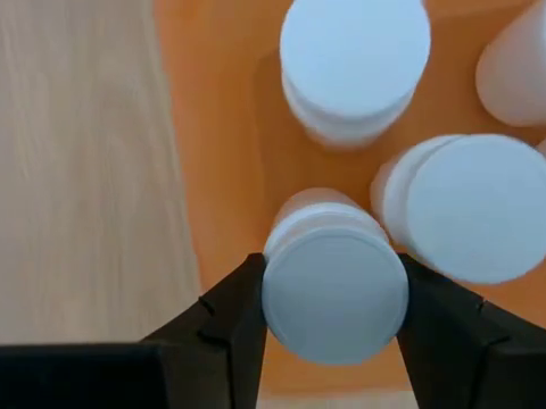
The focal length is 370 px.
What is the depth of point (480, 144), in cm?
8.5
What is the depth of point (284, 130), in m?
0.17
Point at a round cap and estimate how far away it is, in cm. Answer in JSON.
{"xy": [336, 278], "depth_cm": 8.3}
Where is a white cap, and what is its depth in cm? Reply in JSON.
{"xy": [355, 41], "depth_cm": 8.7}
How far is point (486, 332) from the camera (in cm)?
6.1
